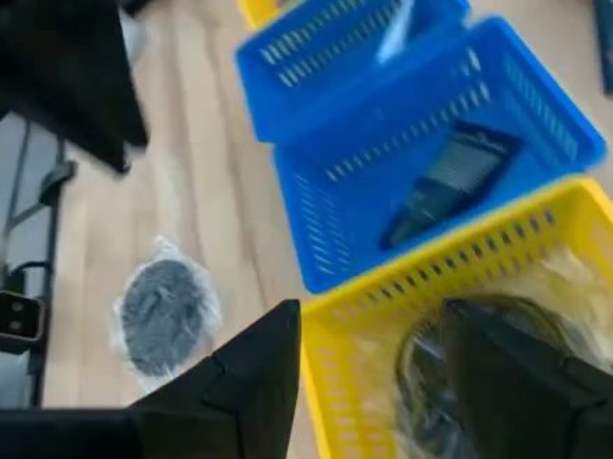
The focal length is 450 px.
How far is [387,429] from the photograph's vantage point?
0.223m

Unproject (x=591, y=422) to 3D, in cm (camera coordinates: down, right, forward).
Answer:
(2.4, 3.5, 5.3)

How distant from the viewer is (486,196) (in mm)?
259

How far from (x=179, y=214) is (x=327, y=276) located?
8.11 inches

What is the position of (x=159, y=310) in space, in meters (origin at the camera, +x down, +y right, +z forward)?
(0.065, -0.116, 0.363)

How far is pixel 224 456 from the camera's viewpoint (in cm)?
5.2

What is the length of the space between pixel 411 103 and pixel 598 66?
112 millimetres

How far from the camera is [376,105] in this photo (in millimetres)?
285

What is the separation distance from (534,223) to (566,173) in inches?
1.00

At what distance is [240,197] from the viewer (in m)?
0.373

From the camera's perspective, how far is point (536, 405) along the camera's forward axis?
0.064 meters

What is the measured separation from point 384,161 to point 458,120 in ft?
0.178

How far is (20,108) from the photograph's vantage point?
219mm

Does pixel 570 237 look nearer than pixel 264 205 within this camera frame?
Yes

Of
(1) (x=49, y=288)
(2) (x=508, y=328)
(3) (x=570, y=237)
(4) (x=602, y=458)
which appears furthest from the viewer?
(1) (x=49, y=288)

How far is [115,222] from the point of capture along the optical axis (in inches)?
17.63

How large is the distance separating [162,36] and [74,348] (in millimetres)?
382

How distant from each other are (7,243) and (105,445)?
106.11 inches

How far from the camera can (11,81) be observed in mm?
212

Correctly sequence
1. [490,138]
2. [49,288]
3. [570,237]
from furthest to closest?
[49,288]
[490,138]
[570,237]

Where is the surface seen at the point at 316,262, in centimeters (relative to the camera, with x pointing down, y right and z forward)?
(1.8, 0.6, 24.7)

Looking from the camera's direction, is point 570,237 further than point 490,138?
No

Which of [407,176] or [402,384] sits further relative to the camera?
[407,176]
